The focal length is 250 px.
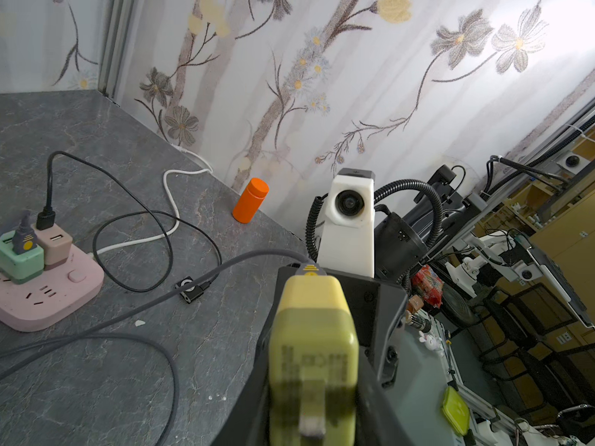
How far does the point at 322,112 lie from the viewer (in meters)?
0.692

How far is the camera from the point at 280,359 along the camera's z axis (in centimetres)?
7.6

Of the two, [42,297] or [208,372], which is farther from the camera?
[208,372]

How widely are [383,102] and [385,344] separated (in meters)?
0.640

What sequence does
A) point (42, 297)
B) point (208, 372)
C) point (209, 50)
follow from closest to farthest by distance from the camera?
1. point (42, 297)
2. point (208, 372)
3. point (209, 50)

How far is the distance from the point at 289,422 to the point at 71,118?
30.29 inches

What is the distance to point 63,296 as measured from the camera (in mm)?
334

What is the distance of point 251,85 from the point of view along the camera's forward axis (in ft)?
2.281

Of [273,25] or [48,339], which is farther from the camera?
[273,25]

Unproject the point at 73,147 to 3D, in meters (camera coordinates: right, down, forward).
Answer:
(-0.459, -0.146, 0.536)

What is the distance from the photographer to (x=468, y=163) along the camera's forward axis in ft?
2.183

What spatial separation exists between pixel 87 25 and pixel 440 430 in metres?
1.247

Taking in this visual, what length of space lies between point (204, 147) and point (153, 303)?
520 mm

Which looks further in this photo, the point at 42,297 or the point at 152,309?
the point at 152,309

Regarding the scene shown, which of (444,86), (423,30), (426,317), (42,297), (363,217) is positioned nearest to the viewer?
(363,217)

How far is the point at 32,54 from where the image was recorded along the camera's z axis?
565 millimetres

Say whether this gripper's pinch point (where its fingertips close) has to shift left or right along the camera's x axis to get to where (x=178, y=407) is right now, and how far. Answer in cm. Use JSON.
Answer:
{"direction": "left", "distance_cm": 16.5}

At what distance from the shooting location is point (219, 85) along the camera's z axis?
709 millimetres

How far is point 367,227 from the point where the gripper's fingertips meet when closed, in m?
0.112

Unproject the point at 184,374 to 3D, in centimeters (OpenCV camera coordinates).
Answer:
(-16.5, 20.7, 37.8)

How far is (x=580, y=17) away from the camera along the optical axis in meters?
0.478

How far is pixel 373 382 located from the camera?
0.077 m

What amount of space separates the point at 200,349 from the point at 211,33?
0.699 meters

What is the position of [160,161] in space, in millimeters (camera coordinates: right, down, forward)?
(-354, -151, 666)

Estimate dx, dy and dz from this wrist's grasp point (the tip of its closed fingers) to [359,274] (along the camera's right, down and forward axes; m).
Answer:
(0.043, -0.012, 0.097)

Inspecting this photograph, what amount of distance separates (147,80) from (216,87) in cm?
20.7

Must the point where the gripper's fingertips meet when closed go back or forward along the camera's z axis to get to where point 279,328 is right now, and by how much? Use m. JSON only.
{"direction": "back", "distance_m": 0.018}
